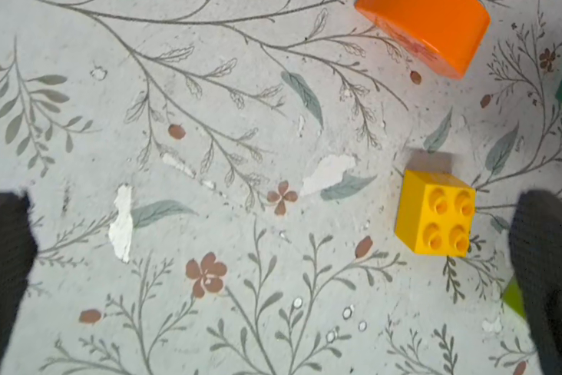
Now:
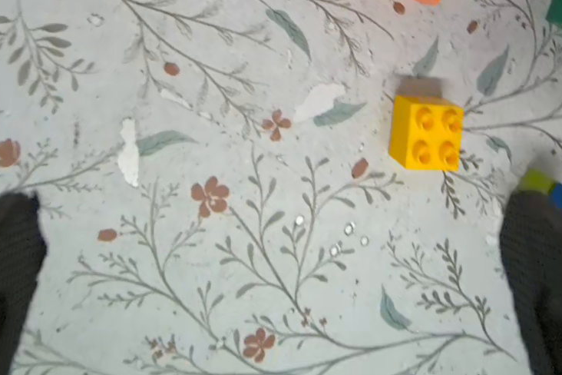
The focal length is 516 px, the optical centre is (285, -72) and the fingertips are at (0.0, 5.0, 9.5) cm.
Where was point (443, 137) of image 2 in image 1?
[454, 221]
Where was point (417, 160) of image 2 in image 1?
[427, 245]
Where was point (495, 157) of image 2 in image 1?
[498, 239]
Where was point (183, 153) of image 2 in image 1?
[181, 225]
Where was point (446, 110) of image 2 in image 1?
[459, 192]
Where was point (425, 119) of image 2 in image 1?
[439, 201]
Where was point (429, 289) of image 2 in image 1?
out of view
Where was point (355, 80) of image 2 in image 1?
[366, 152]
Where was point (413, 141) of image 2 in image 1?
[425, 223]
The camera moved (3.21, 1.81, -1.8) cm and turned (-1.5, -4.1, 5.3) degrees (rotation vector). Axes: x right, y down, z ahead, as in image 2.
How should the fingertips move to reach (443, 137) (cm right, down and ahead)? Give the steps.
In image 1: (454, 221)
Lens distortion: small
Without the rotation = (454, 221) rotated by (1.5, 4.1, -5.3) degrees = (520, 193)
Shift in x = 520 - 443 = 77 px
Pixels from centre = 520 - 285 = 235 px
Depth = (focal length * move right - pixels from centre * move ahead) / shift = (516 * 3.21 - 235 * (-1.8)) / 77 = (1656.36 - (-423)) / 77 = 2079.36 / 77 = 27.0 cm
Right of the camera ≈ 8.3 cm
Down from the camera ≈ 10.3 cm
From the fingertips = (right, down, depth) - fingertips = (8.3, 10.3, 27.0) - (0.0, 5.0, 9.5) = (8.3, 5.3, 17.5) cm
Between the fingers? no
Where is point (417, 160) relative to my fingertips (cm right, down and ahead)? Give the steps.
In image 1: (427, 245)
Lens distortion: small
Without the rotation = (427, 245) rotated by (1.5, 4.1, -5.3) degrees = (494, 218)
Shift in x = 494 - 417 = 77 px
Pixels from centre = 494 - 285 = 209 px
Depth = (focal length * move right - pixels from centre * move ahead) / shift = (516 * 3.21 - 209 * (-1.8)) / 77 = (1656.36 - (-376.2)) / 77 = 2032.56 / 77 = 26.4 cm
Right of the camera ≈ 6.8 cm
Down from the camera ≈ 11.2 cm
From the fingertips = (right, down, depth) - fingertips = (6.8, 11.2, 26.4) - (0.0, 5.0, 9.5) = (6.8, 6.2, 16.9) cm
Between the fingers? no
